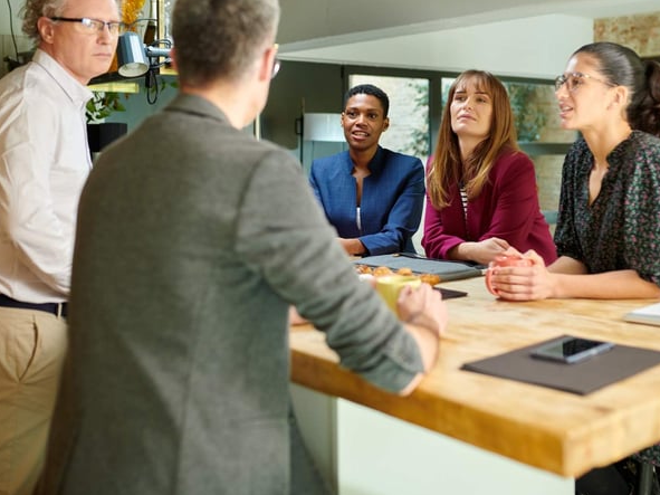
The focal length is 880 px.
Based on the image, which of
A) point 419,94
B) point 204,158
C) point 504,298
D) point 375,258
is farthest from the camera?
point 419,94

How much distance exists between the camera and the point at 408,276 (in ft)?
6.42

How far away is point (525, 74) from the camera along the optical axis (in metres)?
9.07

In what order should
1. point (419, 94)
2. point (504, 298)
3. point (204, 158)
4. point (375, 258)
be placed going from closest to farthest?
1. point (204, 158)
2. point (504, 298)
3. point (375, 258)
4. point (419, 94)

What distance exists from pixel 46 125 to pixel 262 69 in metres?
1.08

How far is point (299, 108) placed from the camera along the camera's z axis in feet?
23.3

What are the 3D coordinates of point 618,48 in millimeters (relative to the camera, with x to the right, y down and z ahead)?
(771, -532, 2323)

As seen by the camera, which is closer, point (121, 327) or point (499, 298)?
point (121, 327)

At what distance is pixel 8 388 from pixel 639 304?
1.63m

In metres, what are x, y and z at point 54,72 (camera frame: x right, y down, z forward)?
(-0.73, -0.46, 2.36)

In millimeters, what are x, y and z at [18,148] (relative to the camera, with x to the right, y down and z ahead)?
(-759, -243, 2181)

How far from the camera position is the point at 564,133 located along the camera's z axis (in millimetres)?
10264

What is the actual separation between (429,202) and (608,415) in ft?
6.47

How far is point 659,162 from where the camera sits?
2158mm

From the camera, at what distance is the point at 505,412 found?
126 centimetres

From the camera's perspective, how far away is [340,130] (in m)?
6.99

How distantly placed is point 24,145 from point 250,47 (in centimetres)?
109

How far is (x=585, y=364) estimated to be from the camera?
148cm

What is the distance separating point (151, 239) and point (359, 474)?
0.71 meters

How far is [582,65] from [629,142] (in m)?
0.24

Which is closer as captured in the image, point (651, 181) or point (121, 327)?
point (121, 327)

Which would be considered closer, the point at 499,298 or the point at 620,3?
the point at 499,298

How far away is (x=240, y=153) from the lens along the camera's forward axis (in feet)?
4.06
